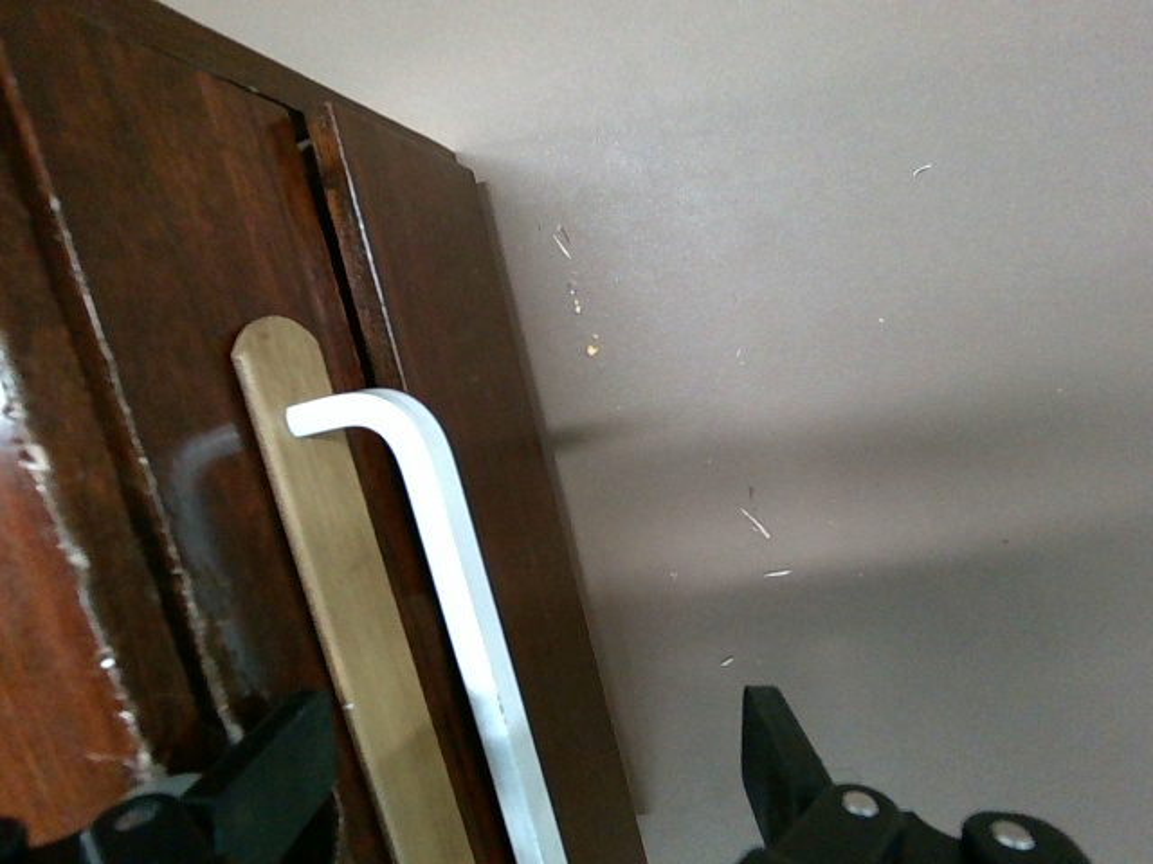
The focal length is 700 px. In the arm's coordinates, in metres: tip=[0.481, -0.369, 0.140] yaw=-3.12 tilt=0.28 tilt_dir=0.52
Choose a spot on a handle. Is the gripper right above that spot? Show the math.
Handle: pixel (453, 576)
Spot straight below the gripper: (538, 703)
Error right in the image ≈ -0.016 m
Error up in the image ≈ 0.034 m
Image right, in the arm's axes = (cos(yaw), sin(yaw)) = (cos(-3.12), sin(-3.12)) = (-1.000, -0.022)
Image up, in the arm's axes = (-sin(yaw), cos(yaw)) = (0.022, -1.000)
Move = error right · image right + error up · image up = -0.016 · (-1.000, -0.022) + 0.034 · (0.022, -1.000) = (0.017, -0.034) m
Target = tip + move = (0.481, -0.369) + (0.017, -0.034) = (0.498, -0.403) m
Distance to move = √(0.017² + (-0.034)²) = 0.038 m
Lined up (within 0.02 m)? 0.038 ≥ 0.02, so no
